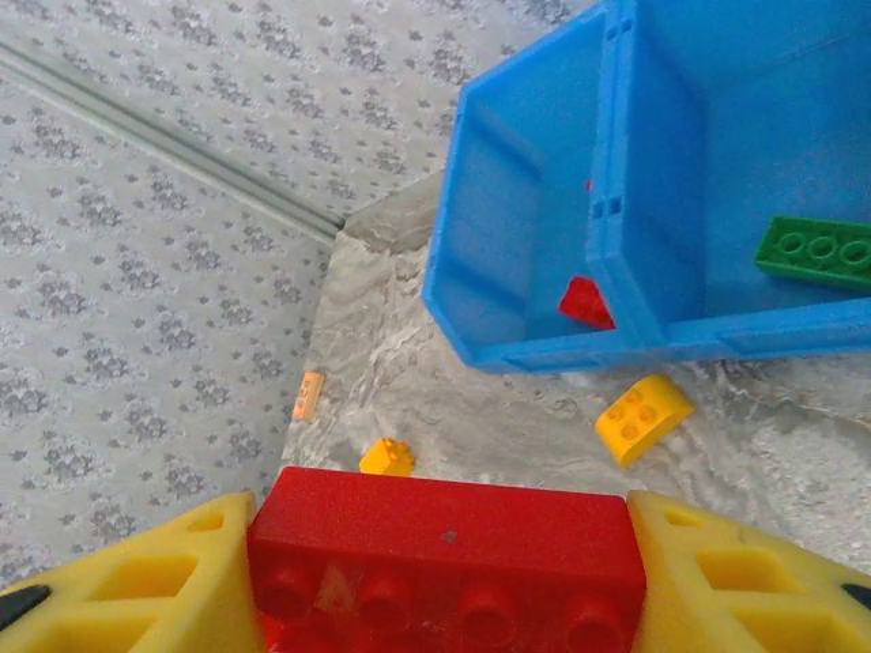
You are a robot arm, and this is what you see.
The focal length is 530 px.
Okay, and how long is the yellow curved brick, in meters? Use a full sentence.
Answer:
The maximum extent of the yellow curved brick is roughly 0.060m.
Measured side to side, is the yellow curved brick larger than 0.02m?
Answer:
yes
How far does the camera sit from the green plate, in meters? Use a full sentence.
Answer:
The distance between the lens and the green plate is 0.298m.
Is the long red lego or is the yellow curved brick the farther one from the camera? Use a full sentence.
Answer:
Of the long red lego and the yellow curved brick, the more distant from the viewpoint is the yellow curved brick.
